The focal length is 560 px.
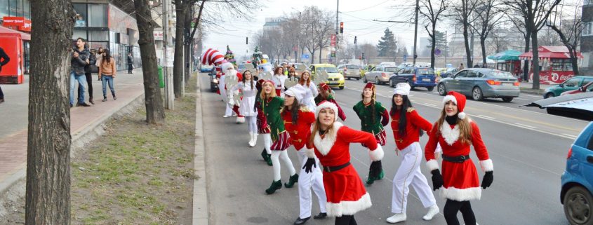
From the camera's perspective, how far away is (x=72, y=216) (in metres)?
5.55

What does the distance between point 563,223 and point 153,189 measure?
16.5ft

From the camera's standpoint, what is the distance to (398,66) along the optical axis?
45.2m

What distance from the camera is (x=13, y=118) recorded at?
39.2ft

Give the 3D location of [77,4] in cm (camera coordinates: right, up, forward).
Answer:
(-1636, 807, 4184)

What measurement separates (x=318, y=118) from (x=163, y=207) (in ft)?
8.05

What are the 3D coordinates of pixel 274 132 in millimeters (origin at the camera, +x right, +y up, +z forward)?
(-313, -274, 7801)

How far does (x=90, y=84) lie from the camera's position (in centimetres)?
1495

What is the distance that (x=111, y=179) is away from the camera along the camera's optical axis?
728 centimetres

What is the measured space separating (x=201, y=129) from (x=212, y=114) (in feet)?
14.9

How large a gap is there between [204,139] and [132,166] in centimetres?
458

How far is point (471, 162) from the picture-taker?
17.7 ft

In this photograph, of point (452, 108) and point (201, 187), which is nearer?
point (452, 108)

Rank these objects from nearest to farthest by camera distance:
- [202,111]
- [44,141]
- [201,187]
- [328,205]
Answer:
[44,141] → [328,205] → [201,187] → [202,111]

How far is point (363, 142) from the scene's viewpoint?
5.13 meters

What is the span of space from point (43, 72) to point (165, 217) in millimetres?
2522

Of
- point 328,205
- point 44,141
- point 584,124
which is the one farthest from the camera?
point 584,124

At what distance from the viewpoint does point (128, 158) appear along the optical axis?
349 inches

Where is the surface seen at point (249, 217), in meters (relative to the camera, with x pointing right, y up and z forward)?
(-0.57, -1.27, 6.78)

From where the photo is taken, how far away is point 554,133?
14055mm

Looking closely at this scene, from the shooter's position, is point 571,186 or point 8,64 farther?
point 8,64

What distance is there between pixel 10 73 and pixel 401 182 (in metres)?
21.6

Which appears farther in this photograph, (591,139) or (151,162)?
(151,162)
